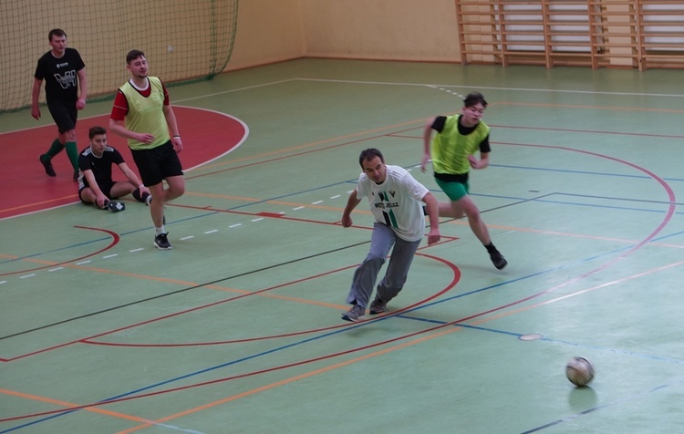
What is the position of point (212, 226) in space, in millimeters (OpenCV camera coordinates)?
(-1484, 109, 12750)

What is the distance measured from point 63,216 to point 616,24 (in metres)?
11.7

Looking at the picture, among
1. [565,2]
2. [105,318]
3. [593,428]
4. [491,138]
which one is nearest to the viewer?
[593,428]

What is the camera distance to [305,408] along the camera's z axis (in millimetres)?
7219

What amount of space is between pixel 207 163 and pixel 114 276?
18.4ft

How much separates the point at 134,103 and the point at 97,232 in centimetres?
206

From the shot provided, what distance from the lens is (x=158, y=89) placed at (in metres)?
11.8

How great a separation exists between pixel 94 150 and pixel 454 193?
18.4 ft

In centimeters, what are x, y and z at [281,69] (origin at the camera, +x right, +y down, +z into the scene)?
(-142, -345, 2619)

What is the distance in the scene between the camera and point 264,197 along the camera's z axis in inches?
548

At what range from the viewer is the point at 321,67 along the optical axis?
84.6ft

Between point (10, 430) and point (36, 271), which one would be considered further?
point (36, 271)

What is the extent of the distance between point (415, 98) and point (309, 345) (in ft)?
39.7

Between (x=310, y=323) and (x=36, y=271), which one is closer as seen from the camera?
(x=310, y=323)

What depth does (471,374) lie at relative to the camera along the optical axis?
7.50 m

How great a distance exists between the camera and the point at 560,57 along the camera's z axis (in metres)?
22.5

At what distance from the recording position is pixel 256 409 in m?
7.29

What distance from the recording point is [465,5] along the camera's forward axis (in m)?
23.9

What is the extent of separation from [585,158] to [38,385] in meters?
8.20

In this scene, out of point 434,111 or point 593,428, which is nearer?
point 593,428

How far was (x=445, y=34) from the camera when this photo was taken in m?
24.4

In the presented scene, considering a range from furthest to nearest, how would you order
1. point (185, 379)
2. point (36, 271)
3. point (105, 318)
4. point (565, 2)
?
1. point (565, 2)
2. point (36, 271)
3. point (105, 318)
4. point (185, 379)

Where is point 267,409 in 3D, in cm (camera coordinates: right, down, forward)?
(-48, 125, 726)
